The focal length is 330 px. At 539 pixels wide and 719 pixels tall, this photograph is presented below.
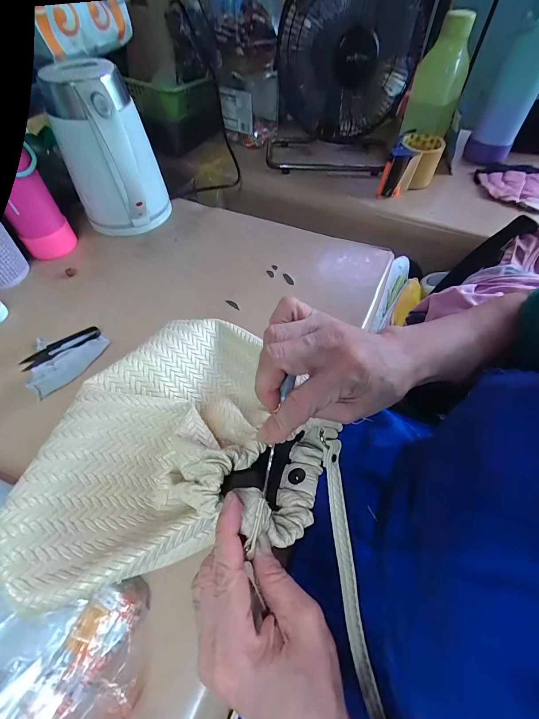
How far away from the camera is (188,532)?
23.4 centimetres

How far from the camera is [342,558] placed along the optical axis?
0.946ft

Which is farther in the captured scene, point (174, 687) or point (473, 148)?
point (473, 148)

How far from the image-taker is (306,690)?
174 millimetres

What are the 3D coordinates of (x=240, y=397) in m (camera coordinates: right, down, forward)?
(-0.032, 0.042, 0.360)

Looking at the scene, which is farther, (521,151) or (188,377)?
(521,151)

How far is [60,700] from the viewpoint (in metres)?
0.24

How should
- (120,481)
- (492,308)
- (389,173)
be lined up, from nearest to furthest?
(120,481)
(492,308)
(389,173)

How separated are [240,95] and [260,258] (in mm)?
482

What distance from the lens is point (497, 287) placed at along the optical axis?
0.47 metres

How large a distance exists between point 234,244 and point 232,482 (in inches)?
17.00

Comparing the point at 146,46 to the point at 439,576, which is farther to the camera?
the point at 146,46

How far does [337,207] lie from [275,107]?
0.34 meters

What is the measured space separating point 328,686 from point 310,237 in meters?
0.56

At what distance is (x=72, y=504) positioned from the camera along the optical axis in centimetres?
24.5

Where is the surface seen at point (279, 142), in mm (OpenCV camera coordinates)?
(24, -556, 836)

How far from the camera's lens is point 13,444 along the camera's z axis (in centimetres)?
37.2

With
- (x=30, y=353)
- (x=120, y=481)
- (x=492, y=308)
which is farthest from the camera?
(x=30, y=353)

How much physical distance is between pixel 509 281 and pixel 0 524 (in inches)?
24.77

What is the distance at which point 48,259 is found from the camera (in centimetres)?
53.6

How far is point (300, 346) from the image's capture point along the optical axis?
0.674ft

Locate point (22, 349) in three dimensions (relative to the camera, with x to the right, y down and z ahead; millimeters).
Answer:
(-335, -13, 443)

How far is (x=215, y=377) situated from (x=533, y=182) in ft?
2.72
